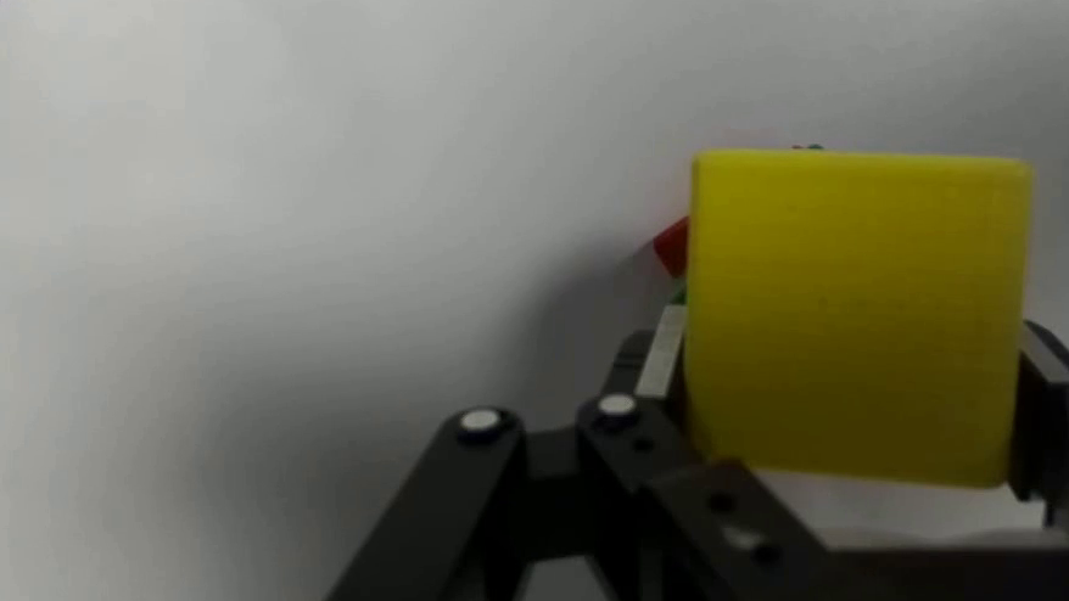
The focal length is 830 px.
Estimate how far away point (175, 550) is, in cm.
29.5
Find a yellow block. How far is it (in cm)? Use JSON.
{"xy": [852, 247], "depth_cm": 13.5}
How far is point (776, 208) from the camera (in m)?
0.137
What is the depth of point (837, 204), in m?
0.135
